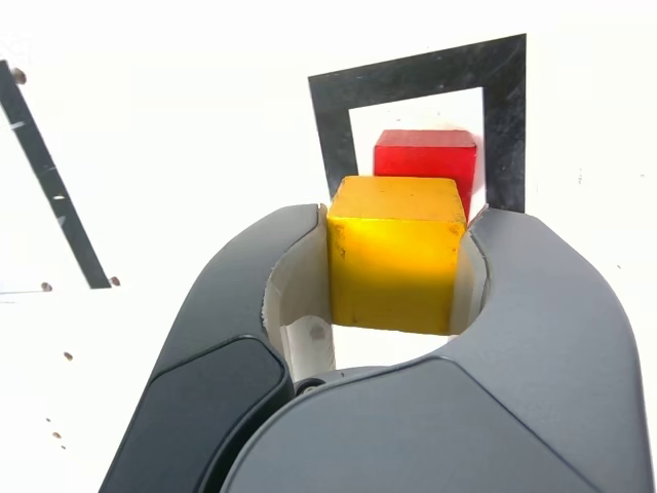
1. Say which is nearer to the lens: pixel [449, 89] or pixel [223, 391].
pixel [223, 391]
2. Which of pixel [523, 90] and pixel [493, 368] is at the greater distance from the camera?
pixel [523, 90]
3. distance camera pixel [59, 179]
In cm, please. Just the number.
25.3
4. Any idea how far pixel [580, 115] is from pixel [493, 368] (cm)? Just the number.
16.3
